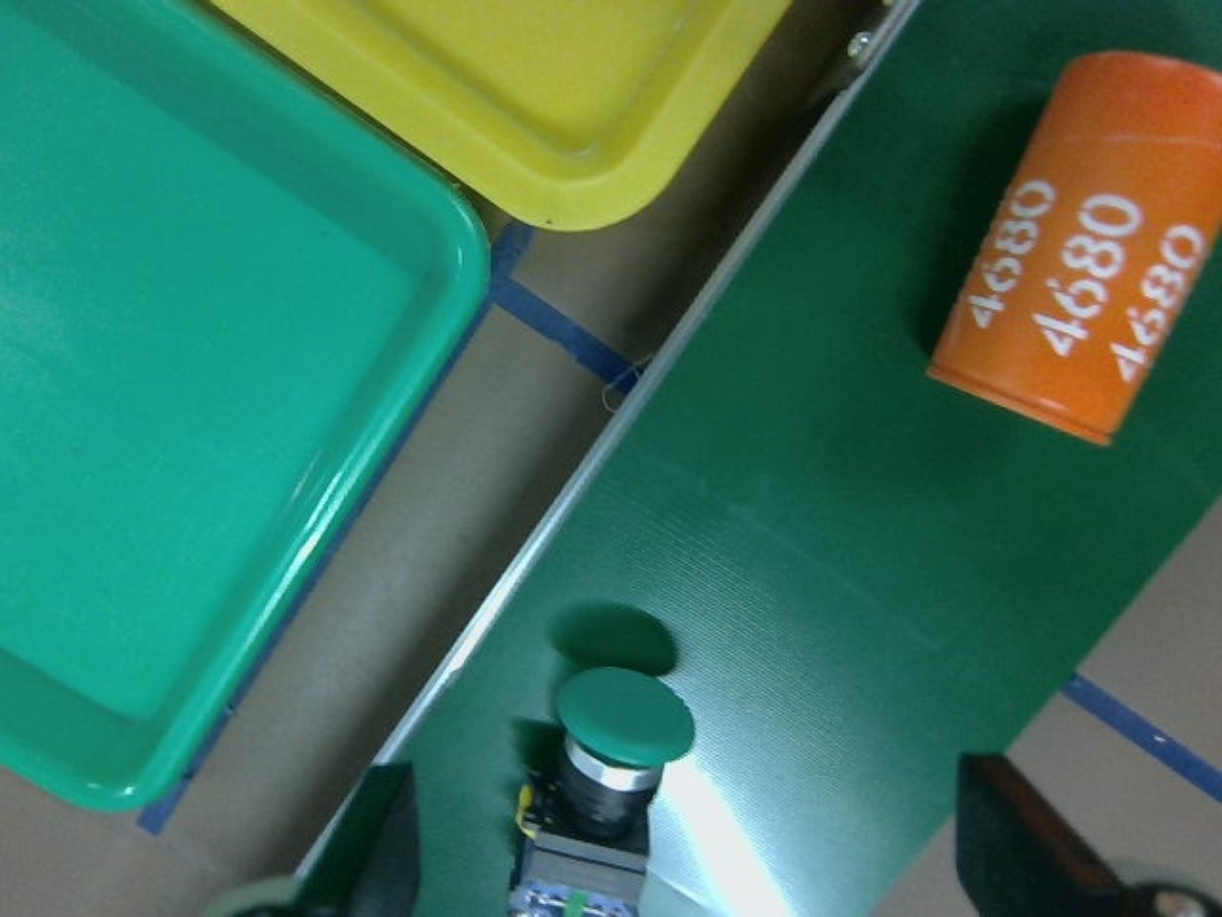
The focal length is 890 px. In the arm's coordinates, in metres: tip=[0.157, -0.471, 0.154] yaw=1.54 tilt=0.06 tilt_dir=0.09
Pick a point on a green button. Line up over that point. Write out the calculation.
Green button: at (617, 711)
Where the gripper would land: (654, 605)
Error right in the image ≈ -0.011 m
Error up in the image ≈ -0.028 m
Image right, in the arm's axes = (cos(yaw), sin(yaw)) = (cos(1.54), sin(1.54)) = (0.031, 1.000)
Image up, in the arm's axes = (-sin(yaw), cos(yaw)) = (-1.000, 0.031)
Move = error right · image right + error up · image up = -0.011 · (0.031, 1.000) + (-0.028) · (-1.000, 0.031) = (0.028, -0.012) m
Goal = tip + move = (0.157, -0.471) + (0.028, -0.012) = (0.185, -0.483) m
Length of the move = √(0.028² + (-0.012)²) = 0.030 m
Lined up before the move (within 0.02 m)? 0.030 ≥ 0.02, so no
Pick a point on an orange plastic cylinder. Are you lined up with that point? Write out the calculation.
Orange plastic cylinder: at (1096, 247)
Where the gripper would land: (654, 605)
Error right in the image ≈ 0.097 m
Error up in the image ≈ 0.095 m
Image right, in the arm's axes = (cos(yaw), sin(yaw)) = (cos(1.54), sin(1.54)) = (0.031, 1.000)
Image up, in the arm's axes = (-sin(yaw), cos(yaw)) = (-1.000, 0.031)
Move = error right · image right + error up · image up = 0.097 · (0.031, 1.000) + 0.095 · (-1.000, 0.031) = (-0.092, 0.100) m
Goal = tip + move = (0.157, -0.471) + (-0.092, 0.100) = (0.065, -0.371) m
Length of the move = √((-0.092)² + 0.100²) = 0.136 m
Lined up (within 0.02 m)? 0.136 ≥ 0.02, so no
